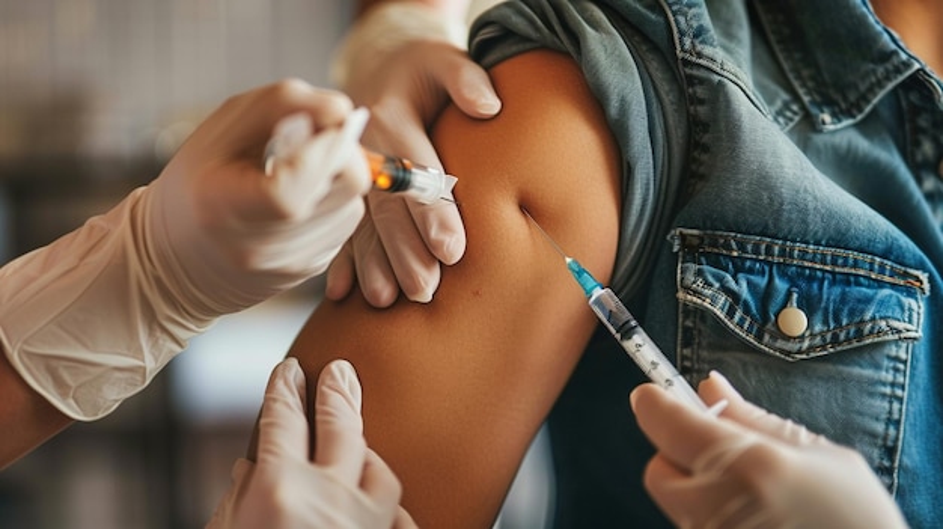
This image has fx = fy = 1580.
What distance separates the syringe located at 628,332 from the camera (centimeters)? approx. 66.7 centimeters
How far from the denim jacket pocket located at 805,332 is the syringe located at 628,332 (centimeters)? approx. 8.3 centimeters
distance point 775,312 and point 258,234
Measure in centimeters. approx. 23.3 centimeters
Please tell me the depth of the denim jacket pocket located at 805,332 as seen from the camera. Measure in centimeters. approx. 69.0 centimeters
